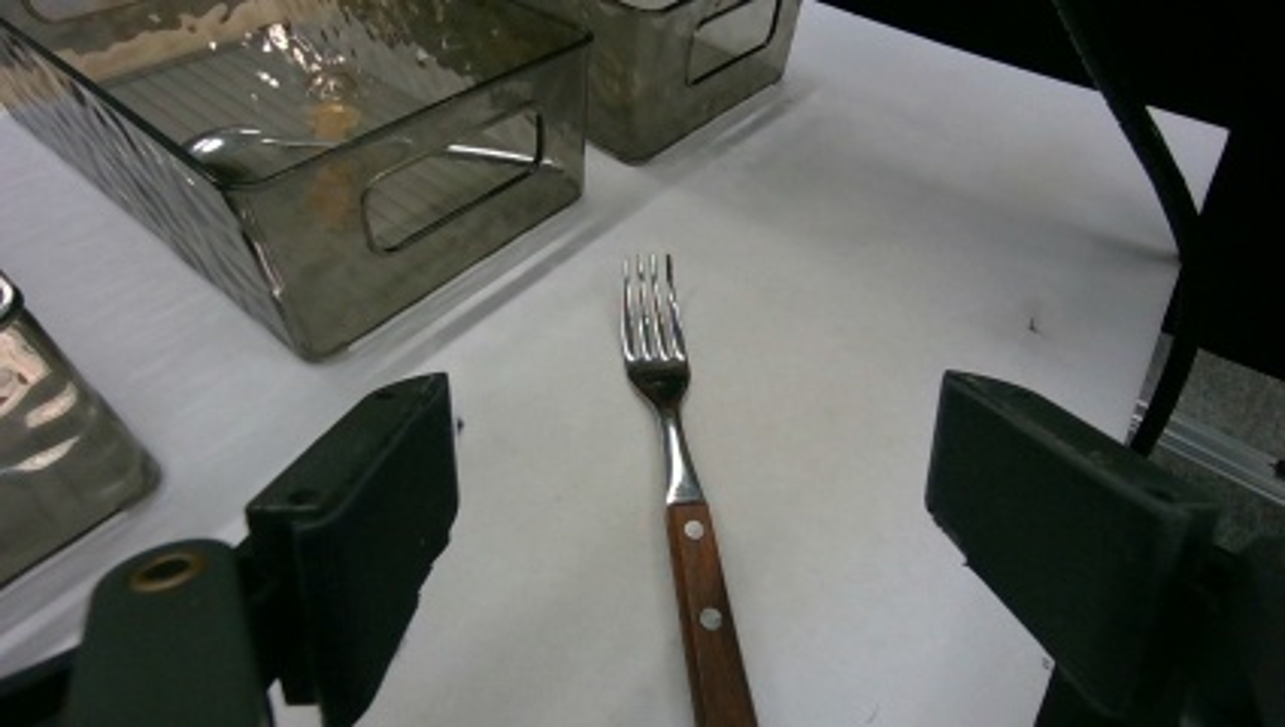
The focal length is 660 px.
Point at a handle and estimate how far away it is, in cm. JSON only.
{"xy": [716, 667], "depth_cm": 17.0}
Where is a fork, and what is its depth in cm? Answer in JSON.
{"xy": [653, 346], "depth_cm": 25.5}
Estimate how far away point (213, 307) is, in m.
0.253
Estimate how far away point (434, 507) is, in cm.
9.1
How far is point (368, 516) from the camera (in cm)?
7.1
